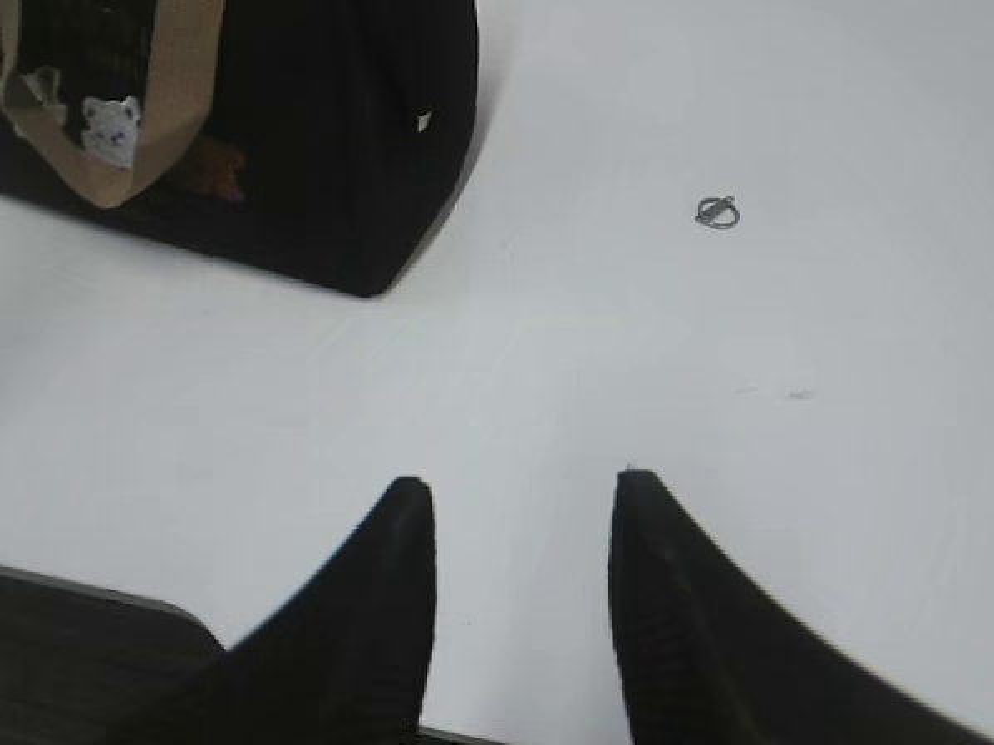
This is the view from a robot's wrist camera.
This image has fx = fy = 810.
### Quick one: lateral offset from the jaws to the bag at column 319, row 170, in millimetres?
Left 87 millimetres

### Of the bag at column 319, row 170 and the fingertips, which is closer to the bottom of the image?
The fingertips

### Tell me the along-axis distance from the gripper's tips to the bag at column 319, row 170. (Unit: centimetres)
27.1 centimetres

